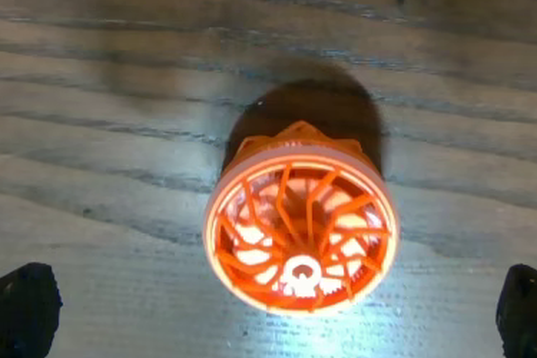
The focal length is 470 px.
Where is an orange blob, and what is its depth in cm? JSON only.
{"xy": [300, 232], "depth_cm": 11.8}
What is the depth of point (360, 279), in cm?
12.6
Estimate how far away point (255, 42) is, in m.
0.128
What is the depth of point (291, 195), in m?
0.118
